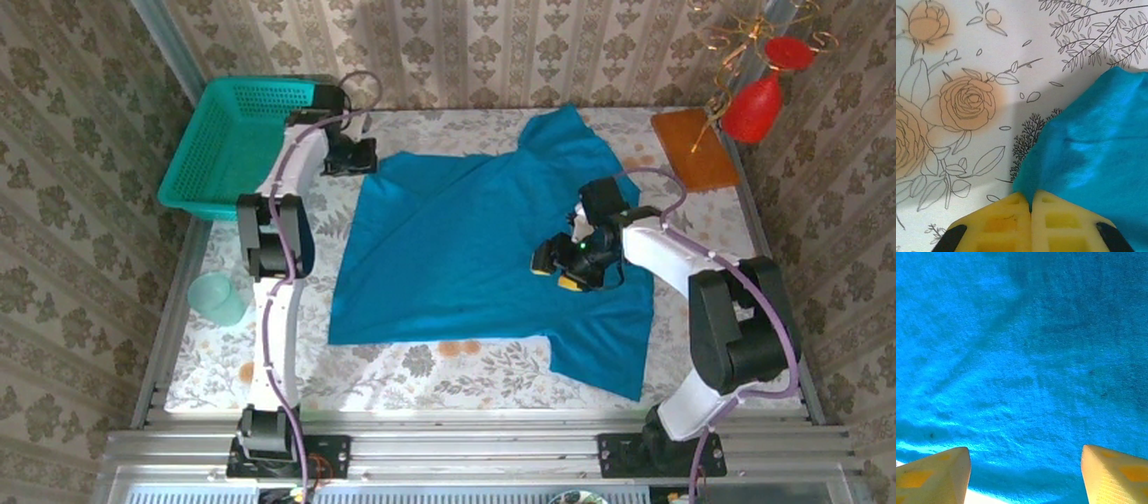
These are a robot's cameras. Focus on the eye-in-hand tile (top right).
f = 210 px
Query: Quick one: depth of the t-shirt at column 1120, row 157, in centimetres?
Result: 12.3 centimetres
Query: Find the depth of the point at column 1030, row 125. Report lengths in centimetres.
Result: 10.9 centimetres
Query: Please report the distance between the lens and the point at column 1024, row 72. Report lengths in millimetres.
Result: 105 millimetres
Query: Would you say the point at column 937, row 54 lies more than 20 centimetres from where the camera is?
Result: no
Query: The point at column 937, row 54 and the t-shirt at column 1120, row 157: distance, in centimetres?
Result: 11.6 centimetres
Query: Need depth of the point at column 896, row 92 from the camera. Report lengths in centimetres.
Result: 9.0 centimetres
